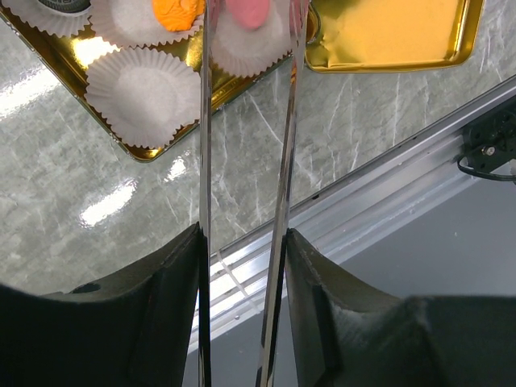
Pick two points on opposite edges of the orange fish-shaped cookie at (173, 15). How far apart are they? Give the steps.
Physical size ~ 3.0 cm
Edge pixels: (155, 15), (196, 15)
Apparent size = 196 - 155 = 41 px
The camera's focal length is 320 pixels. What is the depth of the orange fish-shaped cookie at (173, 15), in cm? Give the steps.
Distance = focal length * physical size / apparent size = 320 * 3.0 / 41 = 23.4 cm
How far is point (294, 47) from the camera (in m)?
0.26
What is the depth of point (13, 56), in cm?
23.4
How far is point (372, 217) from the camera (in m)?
0.36
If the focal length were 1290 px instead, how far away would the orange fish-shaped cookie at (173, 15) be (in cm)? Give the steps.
Distance = focal length * physical size / apparent size = 1290 * 3.0 / 41 = 94.4 cm
